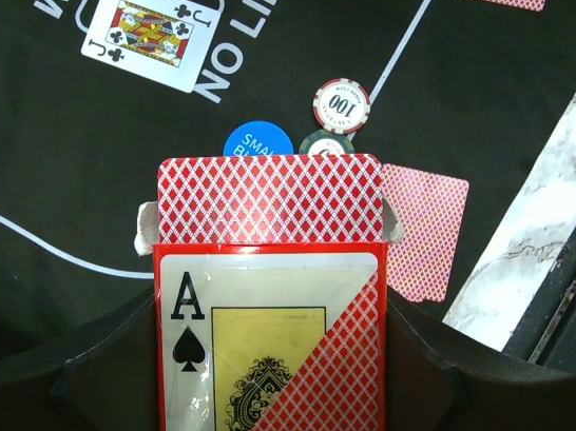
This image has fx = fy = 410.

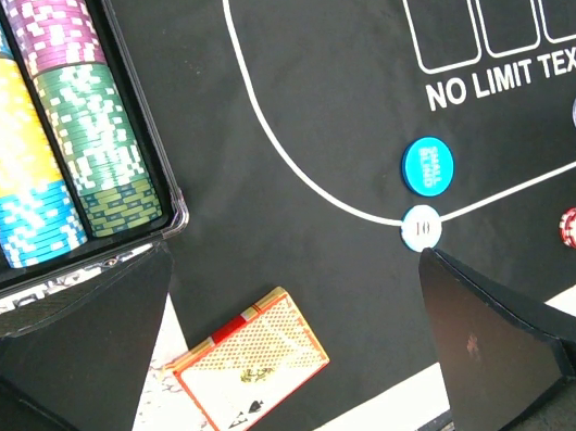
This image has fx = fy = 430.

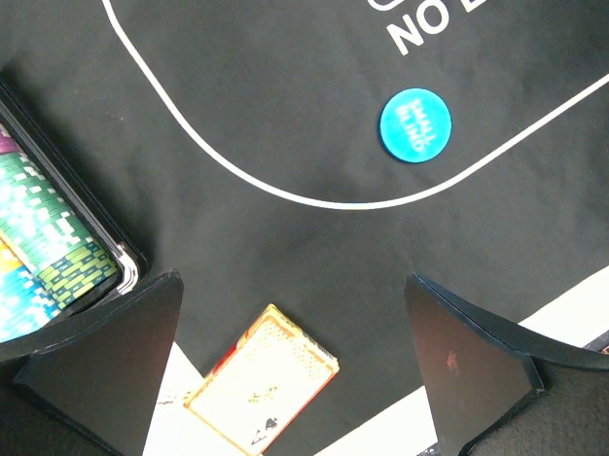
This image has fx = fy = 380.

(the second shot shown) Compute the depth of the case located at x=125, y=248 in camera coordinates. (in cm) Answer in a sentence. I'd estimate 25.2 centimeters.
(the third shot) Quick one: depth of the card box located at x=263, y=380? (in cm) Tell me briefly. Somewhere near 26.1 centimeters.
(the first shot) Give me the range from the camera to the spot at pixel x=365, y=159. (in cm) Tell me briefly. About 11.3 centimeters.
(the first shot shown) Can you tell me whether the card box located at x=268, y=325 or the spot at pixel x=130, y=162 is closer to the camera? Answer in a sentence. The closer one is the card box located at x=268, y=325.
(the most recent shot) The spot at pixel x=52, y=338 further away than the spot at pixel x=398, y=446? No.
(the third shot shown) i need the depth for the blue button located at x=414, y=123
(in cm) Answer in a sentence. Its depth is about 26.3 centimeters.
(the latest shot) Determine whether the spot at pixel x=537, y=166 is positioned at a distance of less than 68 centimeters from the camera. Yes.
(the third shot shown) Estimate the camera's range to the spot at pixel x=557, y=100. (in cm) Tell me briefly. Approximately 27.2 centimeters.
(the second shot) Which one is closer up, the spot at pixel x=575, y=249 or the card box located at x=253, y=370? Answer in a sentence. The nearer one is the card box located at x=253, y=370.
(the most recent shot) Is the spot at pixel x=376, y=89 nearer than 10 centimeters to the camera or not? No.
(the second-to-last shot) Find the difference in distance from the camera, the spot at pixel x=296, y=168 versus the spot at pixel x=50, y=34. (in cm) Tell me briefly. Just about 9.7 centimeters.
